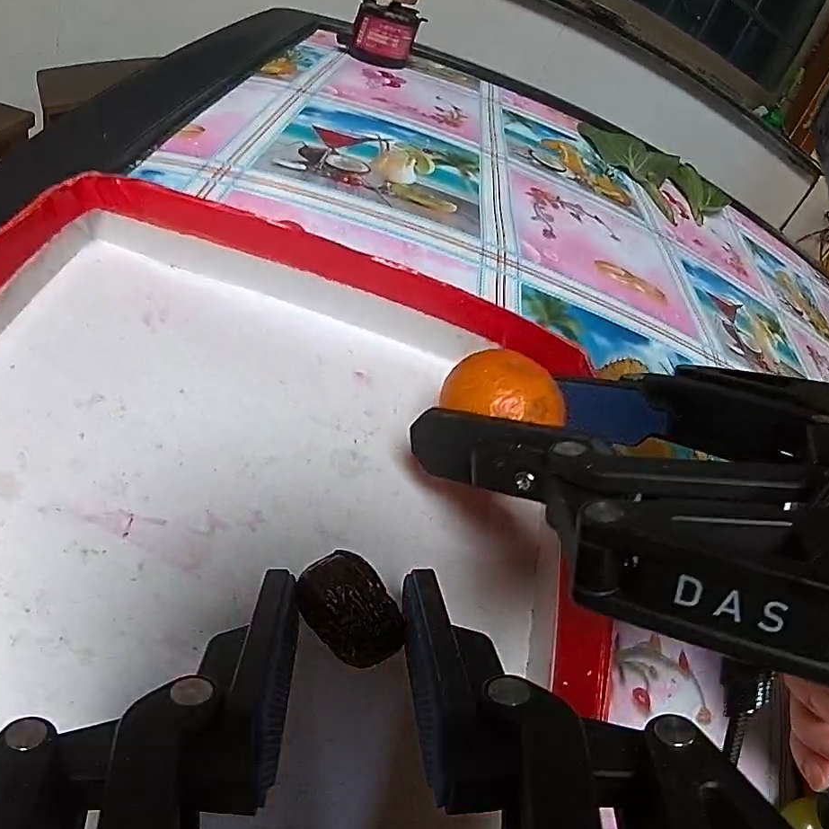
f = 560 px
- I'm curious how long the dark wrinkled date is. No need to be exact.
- I'd put the dark wrinkled date at 3 centimetres.
